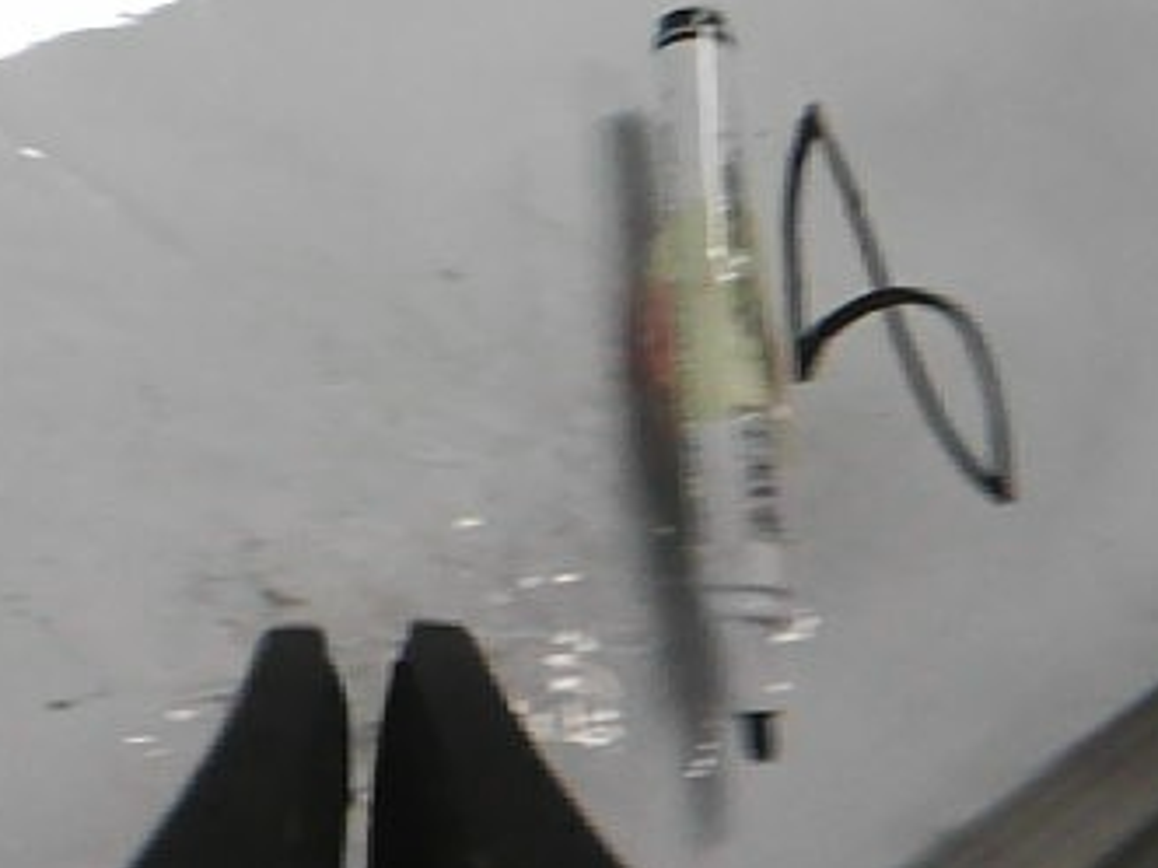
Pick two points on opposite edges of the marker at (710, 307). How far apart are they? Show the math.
Actual span ≈ 12.9 cm
Edge pixels: (666, 15), (777, 749)
Span in pixels = sqrt((777 - 666)^2 + (749 - 15)^2) = 742 px
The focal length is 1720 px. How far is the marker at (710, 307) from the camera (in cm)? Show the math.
Depth = focal length * actual span / span in pixels = 1720 * 12.9 / 742 = 29.9 cm
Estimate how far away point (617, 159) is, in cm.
31.5
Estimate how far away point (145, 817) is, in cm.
22.8
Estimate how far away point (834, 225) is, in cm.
34.8
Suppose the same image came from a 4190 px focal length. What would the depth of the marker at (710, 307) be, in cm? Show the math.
Depth = focal length * actual span / span in pixels = 4190 * 12.9 / 742 = 72.8 cm
